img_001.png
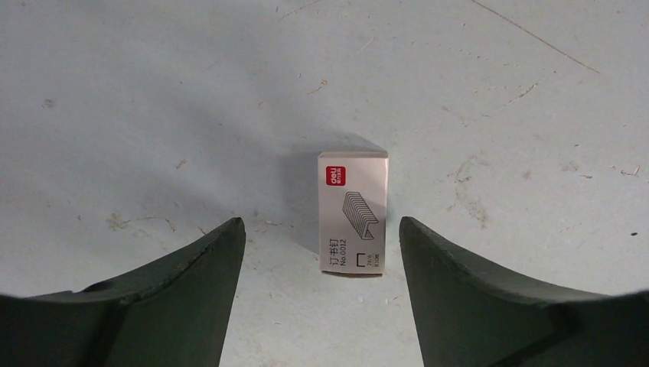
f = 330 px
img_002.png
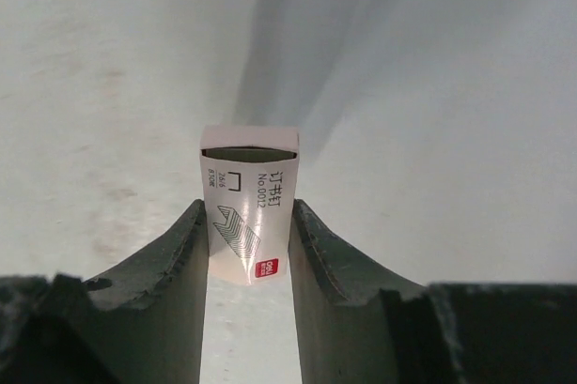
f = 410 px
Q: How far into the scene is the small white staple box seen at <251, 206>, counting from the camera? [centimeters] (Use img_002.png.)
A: 12.7
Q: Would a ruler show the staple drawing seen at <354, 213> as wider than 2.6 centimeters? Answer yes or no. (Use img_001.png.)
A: No
